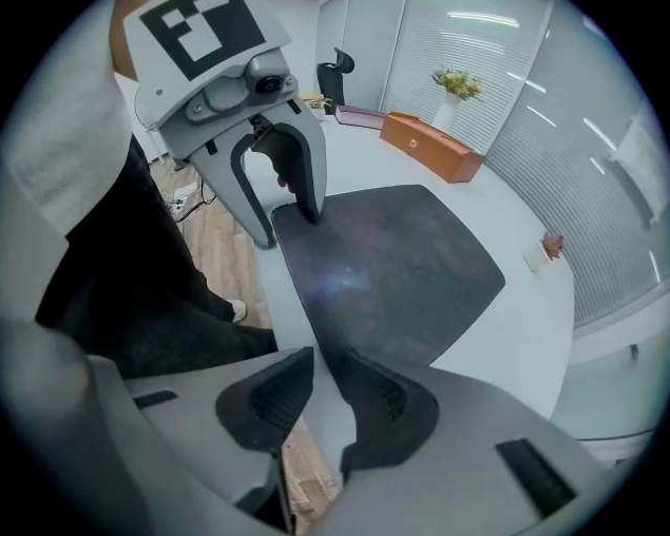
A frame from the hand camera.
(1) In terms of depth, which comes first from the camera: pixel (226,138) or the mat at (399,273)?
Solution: pixel (226,138)
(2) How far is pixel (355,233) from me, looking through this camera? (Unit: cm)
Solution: 16.3 cm
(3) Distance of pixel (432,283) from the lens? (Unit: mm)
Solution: 143 mm
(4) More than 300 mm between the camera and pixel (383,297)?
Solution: no
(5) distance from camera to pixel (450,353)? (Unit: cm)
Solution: 11.1 cm
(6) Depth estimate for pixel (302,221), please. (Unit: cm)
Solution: 16.5 cm
